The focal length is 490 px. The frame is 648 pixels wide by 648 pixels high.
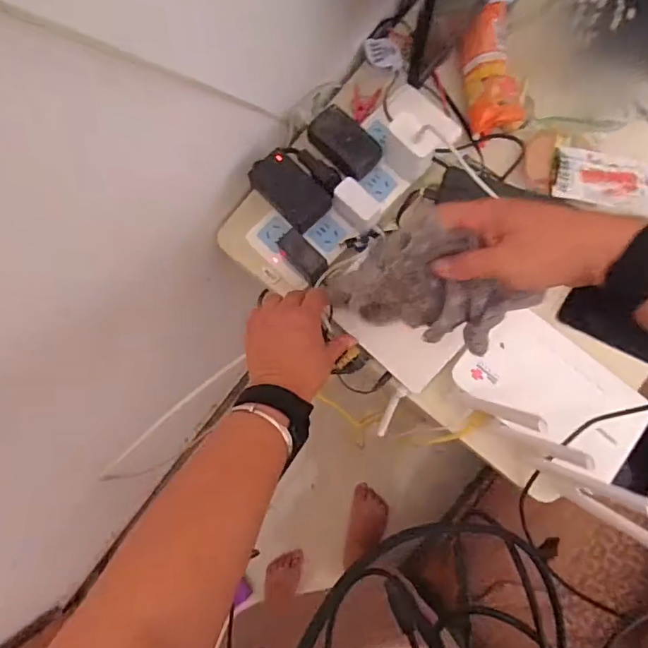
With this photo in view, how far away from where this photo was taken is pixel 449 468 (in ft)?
4.809

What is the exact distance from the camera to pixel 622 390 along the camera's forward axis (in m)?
0.535

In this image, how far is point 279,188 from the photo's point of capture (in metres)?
0.528

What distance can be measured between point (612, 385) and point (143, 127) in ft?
1.989

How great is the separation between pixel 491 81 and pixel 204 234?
1.315 feet

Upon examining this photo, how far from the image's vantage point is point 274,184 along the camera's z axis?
1.740ft

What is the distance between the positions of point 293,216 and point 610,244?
31.6 cm

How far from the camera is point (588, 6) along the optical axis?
1.900 feet

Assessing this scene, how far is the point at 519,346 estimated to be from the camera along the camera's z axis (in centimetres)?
53.9

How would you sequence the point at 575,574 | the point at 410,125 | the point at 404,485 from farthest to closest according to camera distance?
the point at 404,485 > the point at 575,574 > the point at 410,125

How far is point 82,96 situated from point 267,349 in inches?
13.11

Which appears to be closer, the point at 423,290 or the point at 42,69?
the point at 423,290

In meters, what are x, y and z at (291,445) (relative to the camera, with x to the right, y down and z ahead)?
(-0.027, 0.101, 0.404)

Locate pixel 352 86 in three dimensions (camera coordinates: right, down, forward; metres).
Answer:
(0.036, -0.301, 0.619)

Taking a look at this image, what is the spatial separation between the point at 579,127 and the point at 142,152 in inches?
20.50

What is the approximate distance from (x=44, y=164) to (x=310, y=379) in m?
0.335

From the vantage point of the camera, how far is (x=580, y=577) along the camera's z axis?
82.2 centimetres

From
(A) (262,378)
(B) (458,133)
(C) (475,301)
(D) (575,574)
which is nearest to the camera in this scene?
(C) (475,301)

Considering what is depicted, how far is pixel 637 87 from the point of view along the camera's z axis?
59.7 cm

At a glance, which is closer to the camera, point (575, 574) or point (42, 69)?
point (42, 69)

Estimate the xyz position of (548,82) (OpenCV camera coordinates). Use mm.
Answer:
(284, -306, 618)

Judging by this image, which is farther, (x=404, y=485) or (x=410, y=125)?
(x=404, y=485)

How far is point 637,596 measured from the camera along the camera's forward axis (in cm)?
80.9
